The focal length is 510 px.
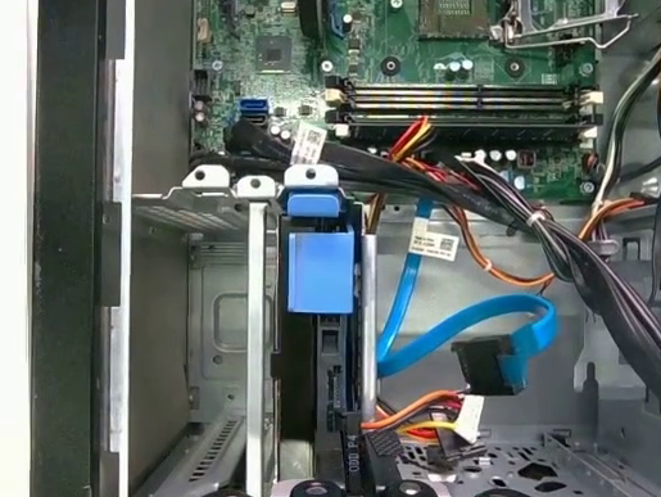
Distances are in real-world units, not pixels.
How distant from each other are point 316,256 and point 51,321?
8.2cm

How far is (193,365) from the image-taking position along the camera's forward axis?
317 millimetres

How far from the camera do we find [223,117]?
310 mm

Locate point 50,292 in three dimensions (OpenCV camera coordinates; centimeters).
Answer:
(-8.3, 1.3, 14.8)

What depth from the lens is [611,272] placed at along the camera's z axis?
23.0 centimetres

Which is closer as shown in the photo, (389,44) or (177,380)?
(177,380)

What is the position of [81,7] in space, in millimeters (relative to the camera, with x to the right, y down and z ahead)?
(-75, -72, 152)

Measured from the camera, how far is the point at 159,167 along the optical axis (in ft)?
0.769

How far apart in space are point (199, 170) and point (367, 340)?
0.264 ft

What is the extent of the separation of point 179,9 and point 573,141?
0.791 feet

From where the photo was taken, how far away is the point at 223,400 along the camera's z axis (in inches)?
12.44

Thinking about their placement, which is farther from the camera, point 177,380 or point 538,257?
point 538,257

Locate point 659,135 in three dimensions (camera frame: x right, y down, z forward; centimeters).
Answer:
(20.6, -7.1, 32.1)

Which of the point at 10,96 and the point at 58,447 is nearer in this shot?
the point at 58,447

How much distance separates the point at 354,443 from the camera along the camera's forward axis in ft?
0.525

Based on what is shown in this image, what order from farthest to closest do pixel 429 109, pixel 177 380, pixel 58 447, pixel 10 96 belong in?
pixel 10 96, pixel 429 109, pixel 177 380, pixel 58 447

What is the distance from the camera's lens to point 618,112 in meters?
0.308

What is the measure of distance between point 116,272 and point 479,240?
23.0 centimetres

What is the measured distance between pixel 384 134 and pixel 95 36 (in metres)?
0.176

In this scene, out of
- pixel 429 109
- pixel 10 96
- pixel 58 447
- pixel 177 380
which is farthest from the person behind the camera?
pixel 10 96

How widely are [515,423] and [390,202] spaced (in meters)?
0.160

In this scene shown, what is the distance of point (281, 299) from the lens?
6.72 inches

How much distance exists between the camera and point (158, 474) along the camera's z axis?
22.2 cm
